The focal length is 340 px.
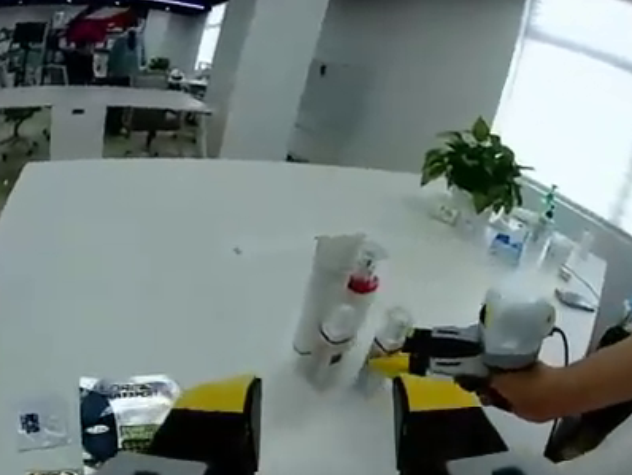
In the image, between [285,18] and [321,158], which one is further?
[321,158]

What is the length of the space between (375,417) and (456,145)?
1.011 metres

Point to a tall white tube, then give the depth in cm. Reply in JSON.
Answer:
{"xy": [323, 280], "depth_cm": 34.1}

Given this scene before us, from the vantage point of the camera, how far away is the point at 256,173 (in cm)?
106.9

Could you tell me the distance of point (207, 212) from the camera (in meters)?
0.729

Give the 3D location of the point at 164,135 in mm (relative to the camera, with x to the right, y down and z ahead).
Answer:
(-1687, -1111, 3331)

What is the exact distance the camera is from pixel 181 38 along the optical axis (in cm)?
519.0

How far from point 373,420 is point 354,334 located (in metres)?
0.110

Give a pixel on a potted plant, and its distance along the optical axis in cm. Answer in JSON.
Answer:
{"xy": [475, 164], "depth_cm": 97.1}

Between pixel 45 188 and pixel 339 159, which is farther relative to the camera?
pixel 339 159

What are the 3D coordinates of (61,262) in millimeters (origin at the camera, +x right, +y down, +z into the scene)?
(-411, 45, 426)

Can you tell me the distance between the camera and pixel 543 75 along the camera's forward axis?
1842mm

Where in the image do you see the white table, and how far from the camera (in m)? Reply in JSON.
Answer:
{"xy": [146, 283], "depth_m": 0.461}

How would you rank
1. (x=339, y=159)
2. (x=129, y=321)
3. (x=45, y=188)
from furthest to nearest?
1. (x=339, y=159)
2. (x=45, y=188)
3. (x=129, y=321)

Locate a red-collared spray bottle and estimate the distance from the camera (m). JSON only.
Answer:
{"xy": [361, 299], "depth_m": 0.372}

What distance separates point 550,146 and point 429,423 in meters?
2.563

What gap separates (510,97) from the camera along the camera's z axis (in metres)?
2.085

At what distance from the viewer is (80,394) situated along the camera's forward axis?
26.1 cm

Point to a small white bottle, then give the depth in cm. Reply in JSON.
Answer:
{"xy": [335, 339], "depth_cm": 34.5}

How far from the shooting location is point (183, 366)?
35.3 centimetres

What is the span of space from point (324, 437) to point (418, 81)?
2971mm

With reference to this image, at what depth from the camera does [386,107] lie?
2.942 meters
